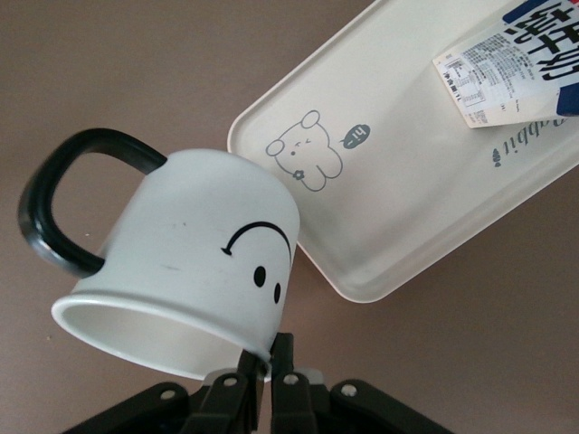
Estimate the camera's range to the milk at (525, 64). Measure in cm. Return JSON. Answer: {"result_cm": 22.2}
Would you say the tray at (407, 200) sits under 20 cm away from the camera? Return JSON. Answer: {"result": false}
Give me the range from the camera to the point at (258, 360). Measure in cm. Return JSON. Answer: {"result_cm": 13.8}
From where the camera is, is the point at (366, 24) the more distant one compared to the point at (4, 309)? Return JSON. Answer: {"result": false}
